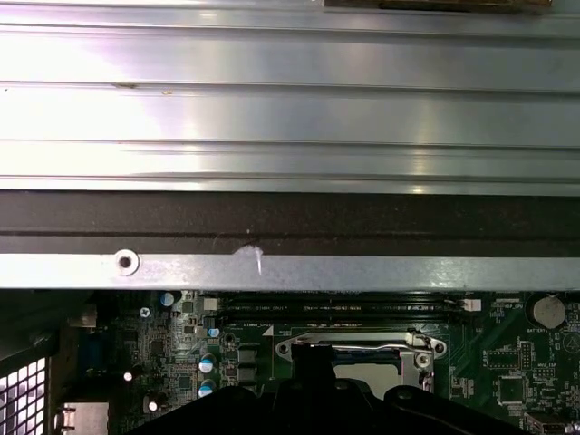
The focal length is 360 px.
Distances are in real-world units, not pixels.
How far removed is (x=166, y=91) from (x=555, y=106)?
0.275m

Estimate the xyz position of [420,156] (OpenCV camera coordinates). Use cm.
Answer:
(9.3, -4.7, 25.4)

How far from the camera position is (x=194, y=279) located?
2.65 inches

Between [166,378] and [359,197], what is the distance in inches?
7.58

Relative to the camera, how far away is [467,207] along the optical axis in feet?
0.222

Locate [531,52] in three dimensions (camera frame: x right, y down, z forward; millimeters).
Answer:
(172, -121, 252)

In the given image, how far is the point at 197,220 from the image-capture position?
0.066 meters

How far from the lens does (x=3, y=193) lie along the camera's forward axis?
0.216 feet

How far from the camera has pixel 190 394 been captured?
0.688 feet

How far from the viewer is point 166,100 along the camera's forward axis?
0.806 ft

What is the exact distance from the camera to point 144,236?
6.7 centimetres

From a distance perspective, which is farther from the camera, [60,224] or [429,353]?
[429,353]

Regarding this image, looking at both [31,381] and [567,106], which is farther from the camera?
[567,106]

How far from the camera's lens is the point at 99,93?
24.3cm

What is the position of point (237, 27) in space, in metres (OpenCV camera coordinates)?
(-0.036, -0.135, 0.247)

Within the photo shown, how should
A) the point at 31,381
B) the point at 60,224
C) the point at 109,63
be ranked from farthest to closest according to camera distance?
1. the point at 109,63
2. the point at 31,381
3. the point at 60,224

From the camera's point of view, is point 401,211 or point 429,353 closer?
point 401,211

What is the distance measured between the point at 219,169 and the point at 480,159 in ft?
0.609

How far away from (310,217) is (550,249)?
4.8cm

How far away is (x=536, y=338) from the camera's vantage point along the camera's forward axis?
0.718 ft

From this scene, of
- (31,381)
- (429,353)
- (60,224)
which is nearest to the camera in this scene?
(60,224)

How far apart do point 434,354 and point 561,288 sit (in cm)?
16.4

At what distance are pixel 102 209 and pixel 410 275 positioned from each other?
5.9 cm
